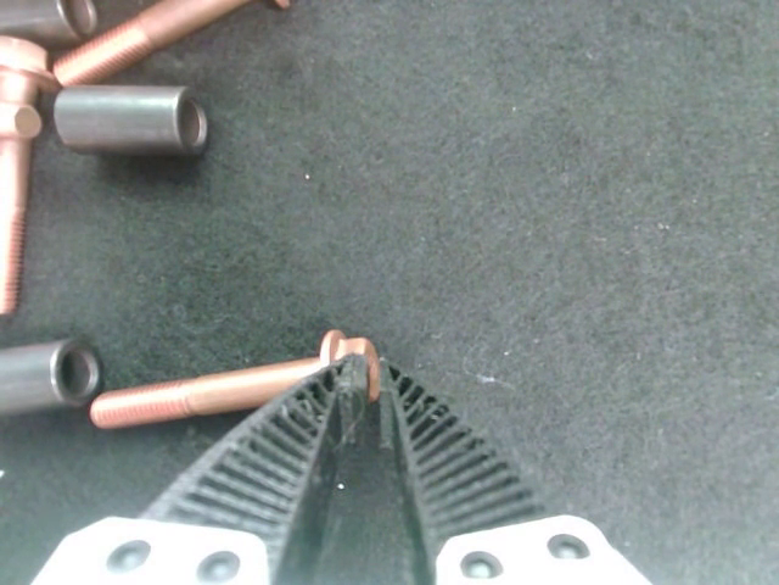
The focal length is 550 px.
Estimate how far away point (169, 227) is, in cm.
15.9
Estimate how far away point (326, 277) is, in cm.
15.0
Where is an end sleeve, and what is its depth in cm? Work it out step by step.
Pixel: (49, 372)
Opposite edges: (46, 344), (52, 408)
Span in the image = √((52 − 46)² + (408 − 344)²) = 64 px
True span ≈ 1.7 cm
Distance = focal length × true span / span in the image = 550 × 1.7 / 64 = 14.6 cm
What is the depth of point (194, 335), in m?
0.154
